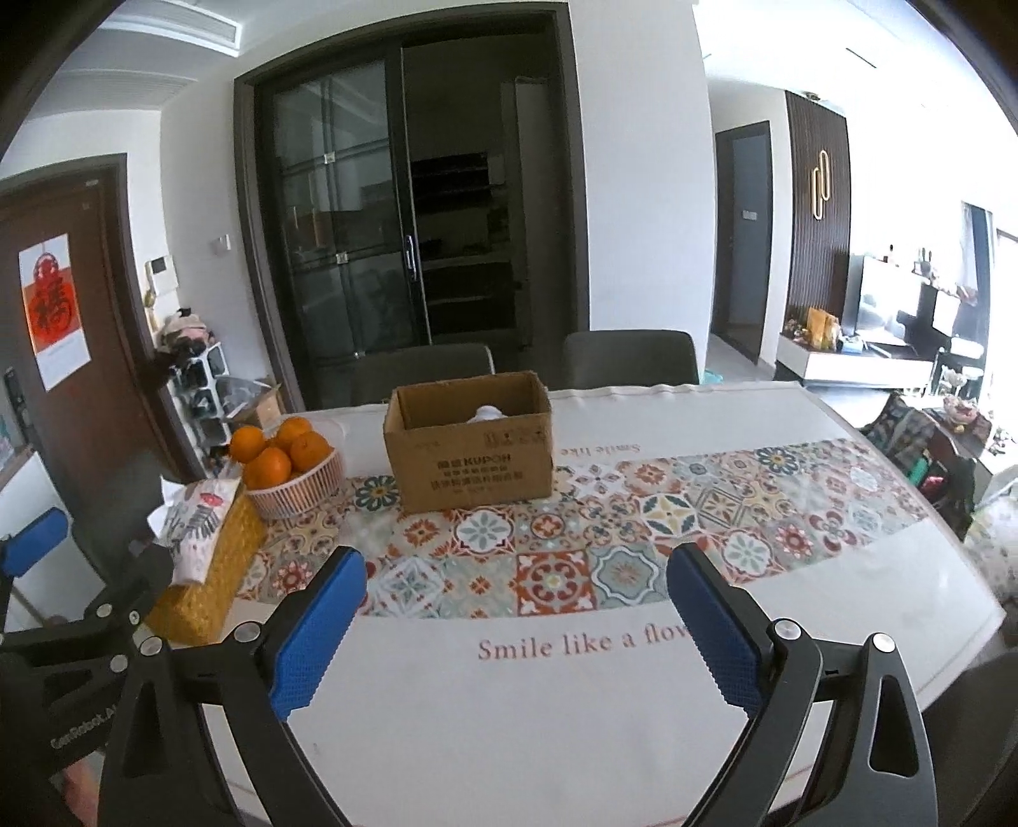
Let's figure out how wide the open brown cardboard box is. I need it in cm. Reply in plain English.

To fit around the open brown cardboard box, the fingers should spread 23.0 centimetres.

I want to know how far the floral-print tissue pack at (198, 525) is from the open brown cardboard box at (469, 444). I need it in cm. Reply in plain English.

The direct distance between the floral-print tissue pack and the open brown cardboard box works out to 39.5 centimetres.

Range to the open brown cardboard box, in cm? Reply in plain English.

The open brown cardboard box appears at a camera distance of 53.4 centimetres.

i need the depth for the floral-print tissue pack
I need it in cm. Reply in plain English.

The distance between the lens and the floral-print tissue pack is 37.2 centimetres.

